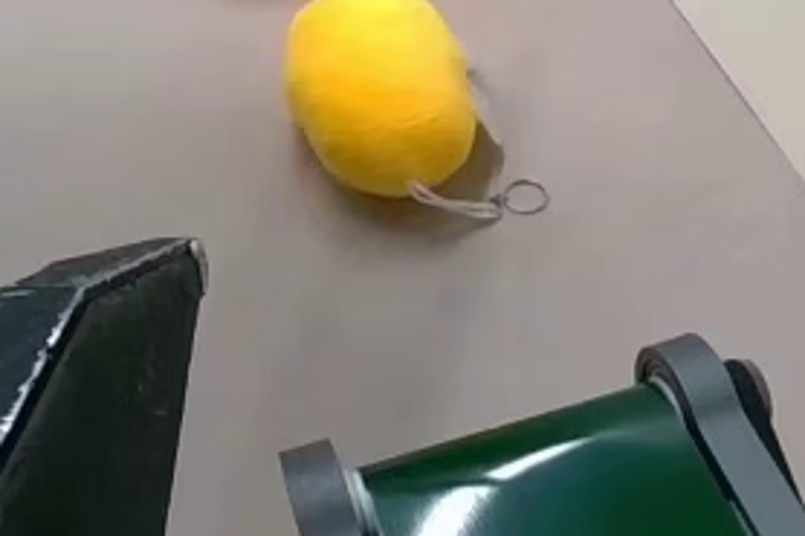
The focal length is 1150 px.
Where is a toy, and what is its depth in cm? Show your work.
Location: (377, 76)
Opposite edges: (290, 109), (466, 74)
Span in the image = √((466 - 290)² + (109 - 74)²) = 179 px
Actual span ≈ 6.4 cm
Distance = focal length × actual span / span in the image = 1150 × 6.4 / 179 = 41.1 cm
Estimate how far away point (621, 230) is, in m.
0.415
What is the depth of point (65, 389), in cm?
6.9
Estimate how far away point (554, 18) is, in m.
0.503
